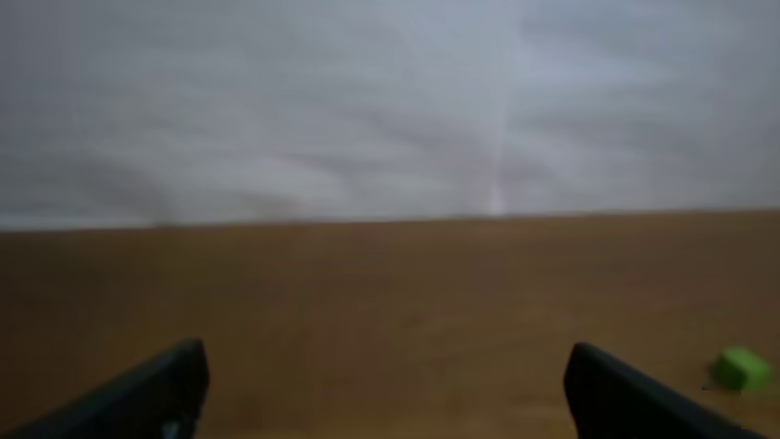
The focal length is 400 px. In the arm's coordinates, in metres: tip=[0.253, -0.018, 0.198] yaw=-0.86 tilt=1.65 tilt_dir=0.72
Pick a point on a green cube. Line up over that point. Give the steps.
Green cube: pixel (740, 367)
Going straight down, the gripper lands: below the image
Gap right in the image ≈ 0.311 m
Gap up in the image ≈ 0.222 m
Image right, in the arm's axes = (cos(yaw), sin(yaw)) = (cos(-0.86), sin(-0.86)) = (0.652, -0.758)
Image up, in the arm's axes = (-sin(yaw), cos(yaw)) = (0.758, 0.652)
Move = gap right × image right + gap up × image up = 0.311 × (0.652, -0.758) + 0.222 × (0.758, 0.652) = (0.371, -0.091) m
Goal = tip + move = (0.253, -0.018) + (0.371, -0.091) = (0.624, -0.109) m
Length of the move = √(0.371² + (-0.091)²) = 0.382 m
Lined up to begin with (within 0.02 m)? 0.382 ≥ 0.02, so no
